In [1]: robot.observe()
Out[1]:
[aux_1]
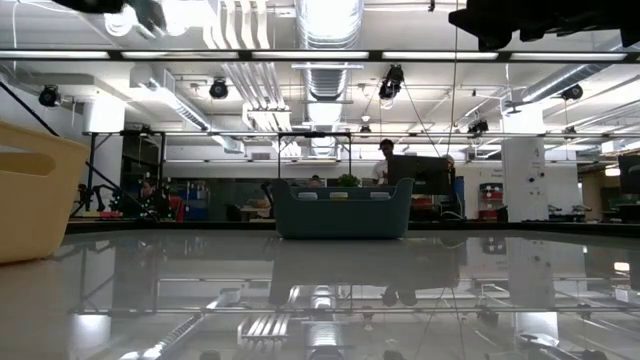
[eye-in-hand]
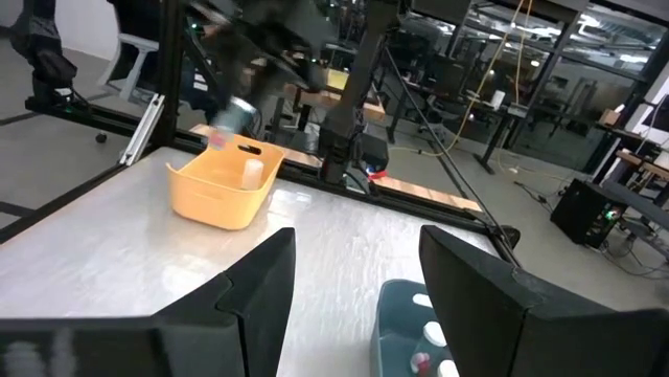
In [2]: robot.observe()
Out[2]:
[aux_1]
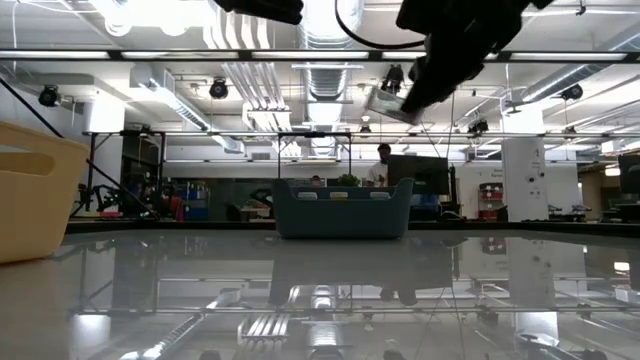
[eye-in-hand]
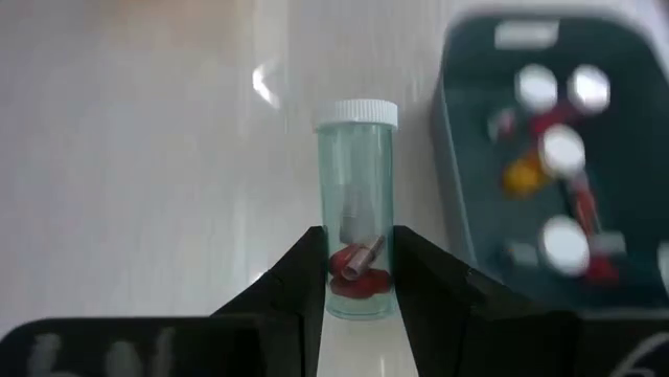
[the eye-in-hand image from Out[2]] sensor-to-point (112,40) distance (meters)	0.30
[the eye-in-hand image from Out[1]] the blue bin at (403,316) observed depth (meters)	0.40
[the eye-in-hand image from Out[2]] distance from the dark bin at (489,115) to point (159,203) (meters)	0.27
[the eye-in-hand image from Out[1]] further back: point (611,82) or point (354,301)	point (611,82)
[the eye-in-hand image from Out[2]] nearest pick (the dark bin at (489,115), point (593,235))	point (593,235)
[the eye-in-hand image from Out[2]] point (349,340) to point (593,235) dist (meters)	0.19
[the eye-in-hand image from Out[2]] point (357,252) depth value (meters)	0.09
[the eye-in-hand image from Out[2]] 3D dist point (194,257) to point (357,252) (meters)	0.18
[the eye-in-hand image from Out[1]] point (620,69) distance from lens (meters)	4.15
